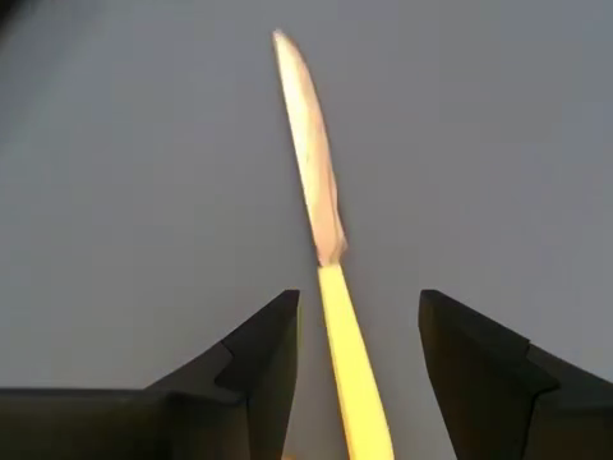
The knife at (x=326, y=256) has a depth from the camera of 19.0cm.
By my estimate, the spot at pixel (x=263, y=214) is 18.9cm from the camera.
The spot at pixel (x=170, y=44) sits 18.7cm from the camera.
From where the picture was taken, the spot at pixel (x=552, y=280) is about 20.5cm away.
Looking through the camera, the spot at pixel (x=605, y=285) is about 20.8cm away.
The distance between the lens and the spot at pixel (x=105, y=72) is 18.3cm.
